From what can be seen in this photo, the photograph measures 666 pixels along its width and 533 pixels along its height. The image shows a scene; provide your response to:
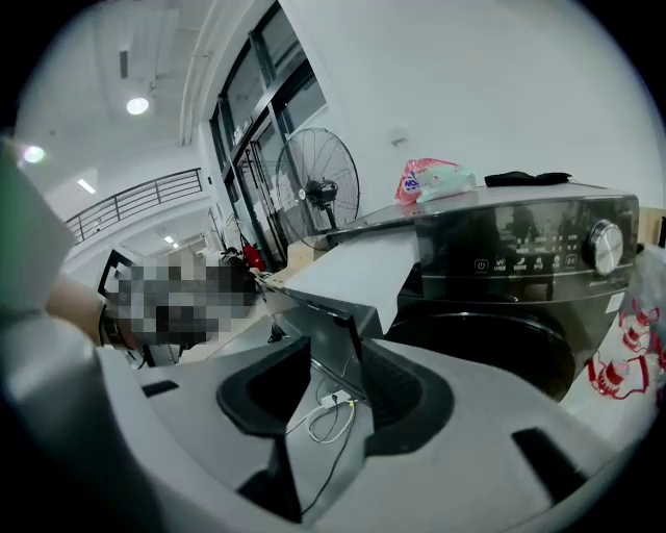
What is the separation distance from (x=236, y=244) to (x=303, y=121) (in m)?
2.573

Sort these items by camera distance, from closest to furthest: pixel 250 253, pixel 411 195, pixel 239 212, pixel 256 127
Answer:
pixel 411 195, pixel 256 127, pixel 250 253, pixel 239 212

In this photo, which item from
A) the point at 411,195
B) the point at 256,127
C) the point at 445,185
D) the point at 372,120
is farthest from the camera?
the point at 256,127

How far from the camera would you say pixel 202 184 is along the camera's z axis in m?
3.570

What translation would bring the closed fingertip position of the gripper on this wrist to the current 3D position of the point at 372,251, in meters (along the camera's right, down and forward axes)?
(0.071, -0.071, 0.162)

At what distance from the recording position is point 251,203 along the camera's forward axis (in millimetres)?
2892

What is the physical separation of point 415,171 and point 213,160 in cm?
502.7

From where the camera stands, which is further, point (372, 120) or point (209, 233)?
point (209, 233)

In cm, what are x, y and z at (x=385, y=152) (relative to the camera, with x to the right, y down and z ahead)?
(31.3, -68.3, 83.4)

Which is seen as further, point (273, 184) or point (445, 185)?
point (273, 184)

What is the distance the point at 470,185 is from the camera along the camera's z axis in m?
0.327

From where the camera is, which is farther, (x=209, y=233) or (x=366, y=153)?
(x=209, y=233)

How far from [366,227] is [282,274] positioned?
140.3 cm

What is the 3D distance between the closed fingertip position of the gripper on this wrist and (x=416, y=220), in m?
0.204

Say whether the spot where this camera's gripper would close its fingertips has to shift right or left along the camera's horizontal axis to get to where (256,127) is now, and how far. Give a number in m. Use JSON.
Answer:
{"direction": "left", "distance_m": 1.213}

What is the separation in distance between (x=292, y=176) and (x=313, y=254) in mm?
1167

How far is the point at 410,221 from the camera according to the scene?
225mm

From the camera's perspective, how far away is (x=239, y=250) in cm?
294.4

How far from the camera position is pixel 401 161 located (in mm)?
808

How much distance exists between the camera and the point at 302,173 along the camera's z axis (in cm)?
174.4

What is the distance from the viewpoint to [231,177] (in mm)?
3158

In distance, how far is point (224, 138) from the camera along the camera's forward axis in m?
2.665

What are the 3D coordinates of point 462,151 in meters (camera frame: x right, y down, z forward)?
(0.664, -0.577, 0.576)

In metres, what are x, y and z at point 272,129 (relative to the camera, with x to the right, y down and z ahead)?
(-0.893, -1.871, 1.727)

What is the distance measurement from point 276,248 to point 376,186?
2.432 m

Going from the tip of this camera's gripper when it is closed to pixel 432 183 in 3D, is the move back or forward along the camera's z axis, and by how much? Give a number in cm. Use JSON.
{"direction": "forward", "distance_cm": 24.3}

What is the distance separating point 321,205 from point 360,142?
51.5cm
